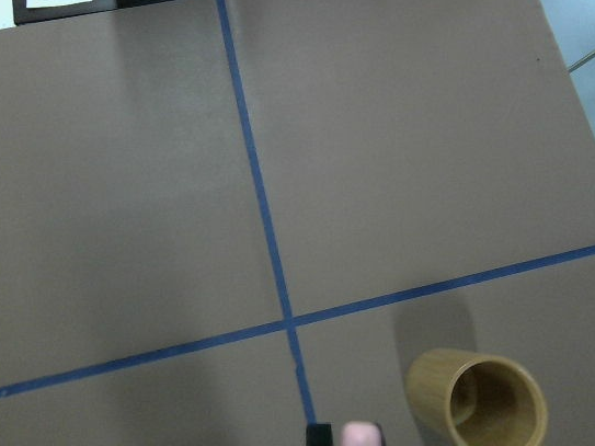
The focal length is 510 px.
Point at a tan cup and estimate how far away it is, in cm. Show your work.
Location: (478, 399)
Edges: (408, 397), (542, 397)
Size in the image = 542 − 408 = 134 px
Actual size ≈ 12.7 cm
Distance = focal length × actual size / size in the image = 510 × 12.7 / 134 = 48.3 cm
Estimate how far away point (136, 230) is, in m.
0.54
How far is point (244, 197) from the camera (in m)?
0.55
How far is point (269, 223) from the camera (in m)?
0.55
